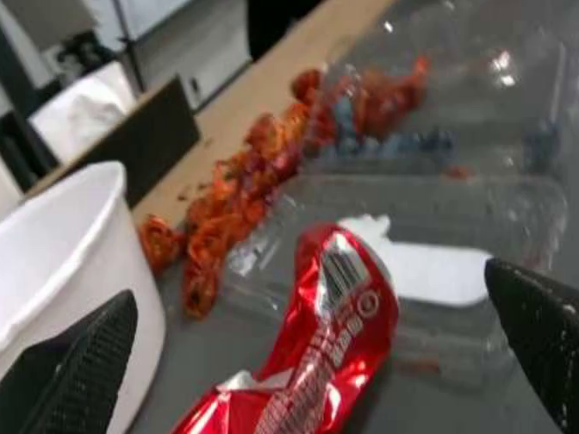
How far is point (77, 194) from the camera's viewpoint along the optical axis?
350 mm

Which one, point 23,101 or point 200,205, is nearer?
point 200,205

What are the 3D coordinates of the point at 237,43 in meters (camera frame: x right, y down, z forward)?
(-0.367, -0.910, 2.988)

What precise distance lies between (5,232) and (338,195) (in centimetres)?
29.5

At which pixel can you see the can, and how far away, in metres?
(273, 402), 0.159 metres

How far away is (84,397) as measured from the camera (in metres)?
0.084

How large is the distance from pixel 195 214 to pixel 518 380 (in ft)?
0.883

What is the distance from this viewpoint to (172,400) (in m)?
0.257

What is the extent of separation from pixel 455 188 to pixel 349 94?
139 millimetres

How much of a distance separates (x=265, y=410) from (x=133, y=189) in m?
0.447

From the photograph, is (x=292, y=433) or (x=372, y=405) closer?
(x=292, y=433)

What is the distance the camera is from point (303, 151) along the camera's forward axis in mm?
365

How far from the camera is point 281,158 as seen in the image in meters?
0.375

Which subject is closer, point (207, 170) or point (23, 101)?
point (207, 170)

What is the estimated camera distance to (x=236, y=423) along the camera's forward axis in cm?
15.6

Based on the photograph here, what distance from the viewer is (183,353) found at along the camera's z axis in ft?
0.935

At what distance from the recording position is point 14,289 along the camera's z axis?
356mm

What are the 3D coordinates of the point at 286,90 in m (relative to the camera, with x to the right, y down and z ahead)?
(-0.004, -0.135, 0.612)
